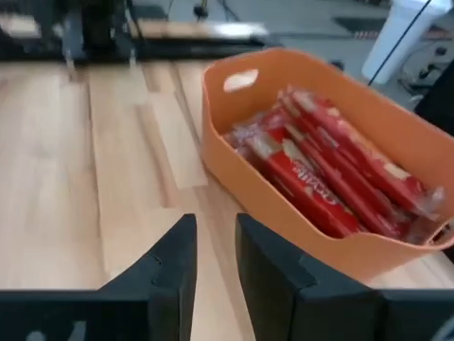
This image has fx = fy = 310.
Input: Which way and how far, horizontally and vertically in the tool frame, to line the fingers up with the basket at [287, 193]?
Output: Right: 0.087 meters; down: 0.072 meters
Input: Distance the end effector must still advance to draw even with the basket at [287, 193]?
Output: 0.185 meters
